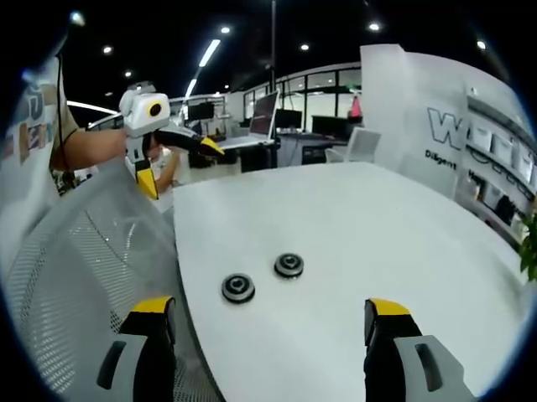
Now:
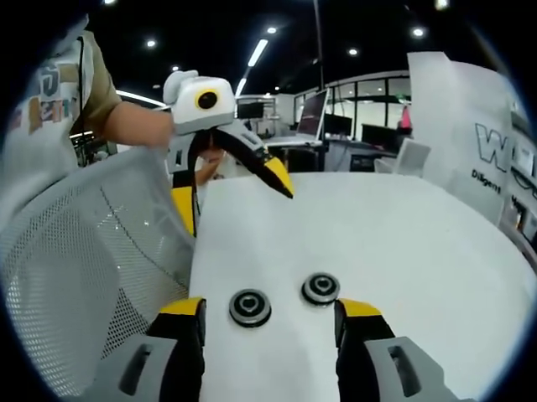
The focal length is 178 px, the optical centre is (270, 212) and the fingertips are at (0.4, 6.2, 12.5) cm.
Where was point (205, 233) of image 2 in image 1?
[182, 233]
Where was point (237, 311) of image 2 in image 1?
[229, 290]
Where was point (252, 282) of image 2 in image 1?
[234, 267]
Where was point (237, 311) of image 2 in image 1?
[229, 291]
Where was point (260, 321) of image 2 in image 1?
[248, 297]
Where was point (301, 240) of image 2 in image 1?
[266, 229]
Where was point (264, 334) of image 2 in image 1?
[253, 308]
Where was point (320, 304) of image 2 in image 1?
[291, 276]
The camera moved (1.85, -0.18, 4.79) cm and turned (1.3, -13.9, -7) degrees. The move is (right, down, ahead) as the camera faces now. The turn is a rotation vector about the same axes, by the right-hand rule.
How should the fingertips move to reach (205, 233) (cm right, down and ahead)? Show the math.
Same point in image 1: (182, 233)
Lens distortion: too large to triangulate
Depth ≈ 30.1 cm
Right of the camera ≈ -11.5 cm
Down from the camera ≈ 3.7 cm
From the fingertips = (right, down, depth) − fingertips = (-11.5, 3.7, 30.1) − (0.4, 6.2, 12.5) = (-11.9, -2.5, 17.6) cm
Between the fingers? no
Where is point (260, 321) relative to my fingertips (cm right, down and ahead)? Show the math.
Same point in image 1: (248, 297)
Lens distortion: too large to triangulate
Depth ≈ 15.2 cm
Right of the camera ≈ -1.1 cm
Down from the camera ≈ 10.8 cm
From the fingertips = (right, down, depth) − fingertips = (-1.1, 10.8, 15.2) − (0.4, 6.2, 12.5) = (-1.5, 4.6, 2.7) cm
Between the fingers? no
